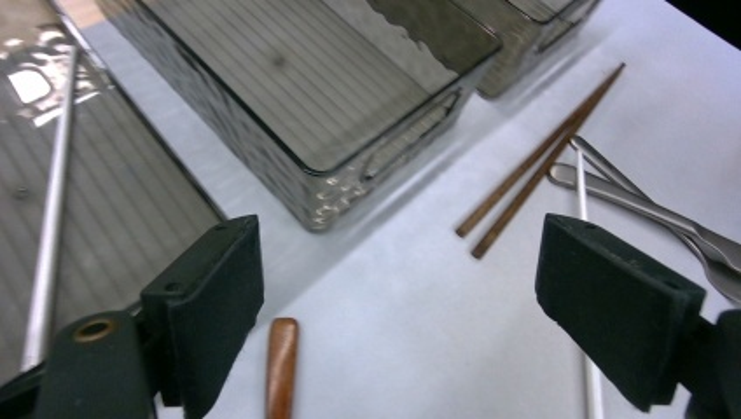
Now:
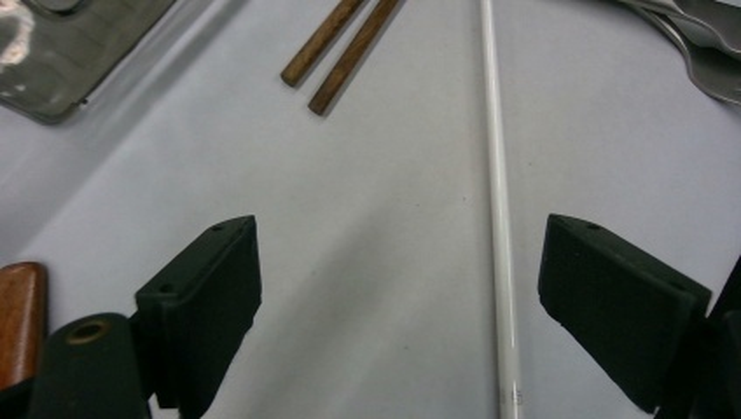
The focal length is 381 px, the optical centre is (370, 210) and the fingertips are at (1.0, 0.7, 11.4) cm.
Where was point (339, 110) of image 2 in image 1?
[489, 258]
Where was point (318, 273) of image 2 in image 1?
[471, 364]
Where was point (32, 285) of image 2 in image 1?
[289, 336]
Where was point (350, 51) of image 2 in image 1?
[499, 222]
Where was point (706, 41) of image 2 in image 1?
[717, 258]
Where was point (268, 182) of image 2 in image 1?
[442, 295]
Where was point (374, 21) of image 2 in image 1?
[514, 206]
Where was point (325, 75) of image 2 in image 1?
[483, 234]
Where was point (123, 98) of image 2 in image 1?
[356, 223]
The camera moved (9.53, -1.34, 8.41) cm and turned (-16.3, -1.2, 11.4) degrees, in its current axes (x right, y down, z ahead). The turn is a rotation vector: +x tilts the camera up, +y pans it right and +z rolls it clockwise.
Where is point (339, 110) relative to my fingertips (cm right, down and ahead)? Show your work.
In image 1: (489, 258)
Lens distortion: small
Corrected for the turn = (489, 258) rotated by (16.3, 1.2, -11.4) degrees = (496, 124)
Disparity in x = 496 − 339 = 157 px
Pixels from centre = 496 − 370 = 126 px
Depth = (focal length × move right − pixels from centre × move ahead) ÷ disparity = (381 × 9.53 − 126 × 8.41) ÷ 157 = (3630.93 − 1059.66) ÷ 157 = 2571.27 ÷ 157 = 16.4 cm
Right of the camera = (x − centre x) × depth ÷ focal length = (339 − 370) × 16.4 ÷ 381 = -1.3 cm
Down from the camera = (y − centre y) × depth ÷ focal length = (110 − 210) × 16.4 ÷ 381 = -4.3 cm
From the fingertips = (right, down, depth) − fingertips = (-1.3, -4.3, 16.4) − (1.0, 0.7, 11.4) = (-2.3, -5.0, 5.0) cm
Between the fingers? no
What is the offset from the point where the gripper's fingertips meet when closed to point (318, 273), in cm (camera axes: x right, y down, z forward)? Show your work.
In image 1: (471, 364)
Lens distortion: small
Corrected for the turn = (471, 364) rotated by (16.3, 1.2, -11.4) degrees = (490, 227)
Disparity in x = 490 − 318 = 172 px
Pixels from centre = 490 − 370 = 120 px
Depth = (focal length × move right − pixels from centre × move ahead) ÷ disparity = (381 × 9.53 − 120 × 8.41) ÷ 172 = (3630.93 − 1009.2) ÷ 172 = 2621.73 ÷ 172 = 15.2 cm
Right of the camera = (x − centre x) × depth ÷ focal length = (318 − 370) × 15.2 ÷ 381 = -2.1 cm
Down from the camera = (y − centre y) × depth ÷ focal length = (273 − 210) × 15.2 ÷ 381 = 2.5 cm
From the fingertips = (right, down, depth) − fingertips = (-2.1, 2.5, 15.2) − (1.0, 0.7, 11.4) = (-3.1, 1.8, 3.8) cm
Between the fingers? no
